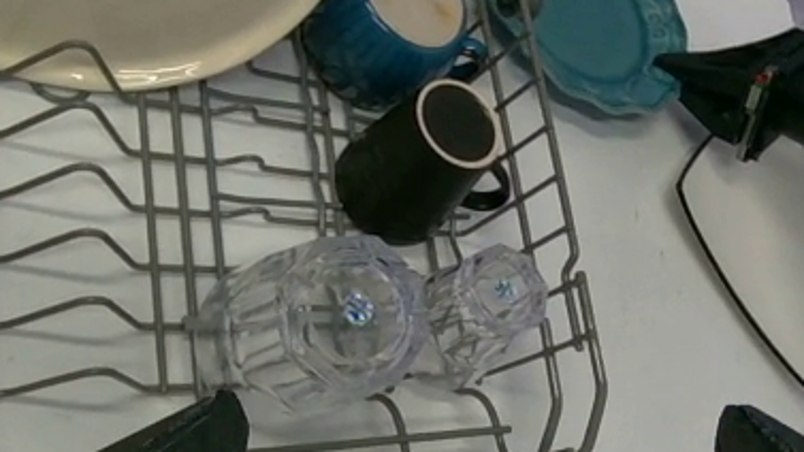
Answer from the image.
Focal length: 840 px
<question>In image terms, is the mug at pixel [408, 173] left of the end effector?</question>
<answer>yes</answer>
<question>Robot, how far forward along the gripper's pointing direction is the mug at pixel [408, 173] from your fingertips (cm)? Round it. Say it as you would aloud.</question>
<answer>twenty-four centimetres</answer>
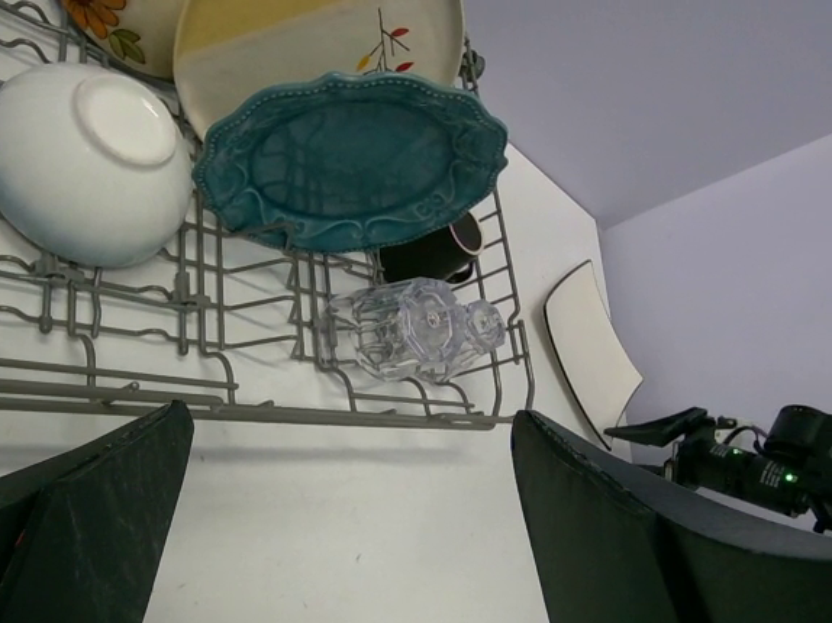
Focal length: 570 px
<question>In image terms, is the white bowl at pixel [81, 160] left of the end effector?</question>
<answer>yes</answer>
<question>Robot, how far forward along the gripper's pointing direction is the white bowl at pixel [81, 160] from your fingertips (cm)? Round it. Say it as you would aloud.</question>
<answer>eighteen centimetres</answer>
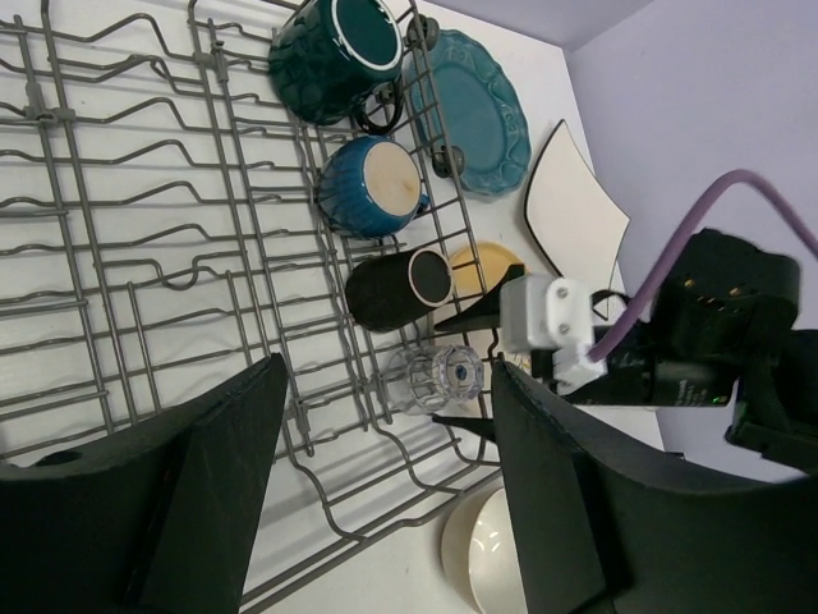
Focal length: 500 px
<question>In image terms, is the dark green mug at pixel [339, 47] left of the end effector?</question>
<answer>yes</answer>
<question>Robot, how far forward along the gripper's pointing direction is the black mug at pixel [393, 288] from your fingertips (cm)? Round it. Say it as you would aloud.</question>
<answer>nineteen centimetres</answer>
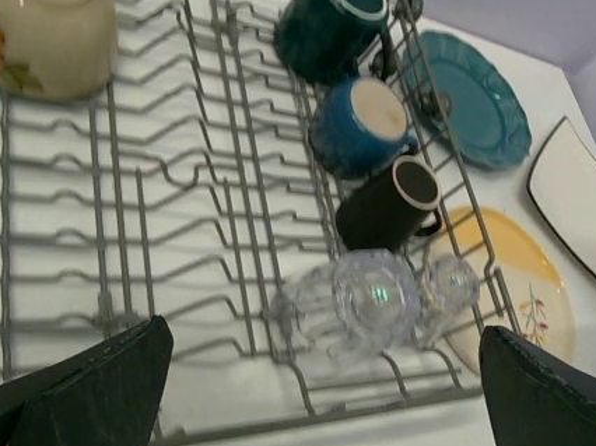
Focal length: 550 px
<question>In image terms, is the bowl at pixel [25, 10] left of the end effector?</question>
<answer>yes</answer>
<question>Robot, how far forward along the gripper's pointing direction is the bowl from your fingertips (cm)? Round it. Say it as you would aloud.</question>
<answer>twenty-six centimetres</answer>
